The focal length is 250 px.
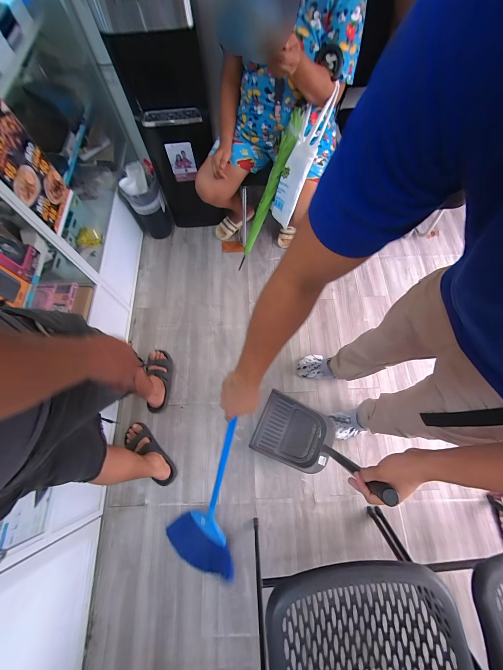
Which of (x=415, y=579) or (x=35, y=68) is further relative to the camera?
(x=35, y=68)

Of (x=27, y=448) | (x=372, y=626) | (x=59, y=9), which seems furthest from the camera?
(x=59, y=9)

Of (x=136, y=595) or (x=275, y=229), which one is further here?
(x=275, y=229)

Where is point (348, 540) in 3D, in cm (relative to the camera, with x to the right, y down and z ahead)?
(37.0, 78.7, 94.6)

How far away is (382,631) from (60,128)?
171.7cm

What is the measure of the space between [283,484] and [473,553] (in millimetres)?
702

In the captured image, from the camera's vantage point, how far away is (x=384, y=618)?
548 mm

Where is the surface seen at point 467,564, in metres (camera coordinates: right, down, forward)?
(0.657, 0.699, 0.754)

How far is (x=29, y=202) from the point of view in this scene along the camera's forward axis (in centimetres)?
67.9

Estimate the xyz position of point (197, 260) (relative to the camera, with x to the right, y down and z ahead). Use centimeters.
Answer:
(-31.3, -43.1, 142.5)

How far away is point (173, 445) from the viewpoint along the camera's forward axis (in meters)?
1.059

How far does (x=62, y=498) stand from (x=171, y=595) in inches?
21.72

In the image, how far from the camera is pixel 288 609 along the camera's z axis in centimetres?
54.2

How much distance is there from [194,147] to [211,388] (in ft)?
3.602

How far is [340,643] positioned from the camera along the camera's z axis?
1.775 ft

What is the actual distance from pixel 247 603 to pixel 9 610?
771 millimetres

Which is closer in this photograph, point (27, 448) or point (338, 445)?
point (27, 448)

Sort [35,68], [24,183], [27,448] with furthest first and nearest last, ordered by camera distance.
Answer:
[35,68] → [24,183] → [27,448]

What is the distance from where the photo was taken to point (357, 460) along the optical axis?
1019 millimetres

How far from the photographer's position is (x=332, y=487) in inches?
40.03

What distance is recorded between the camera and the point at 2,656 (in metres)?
0.737

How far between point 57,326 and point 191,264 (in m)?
1.080

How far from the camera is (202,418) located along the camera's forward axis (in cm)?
111.1
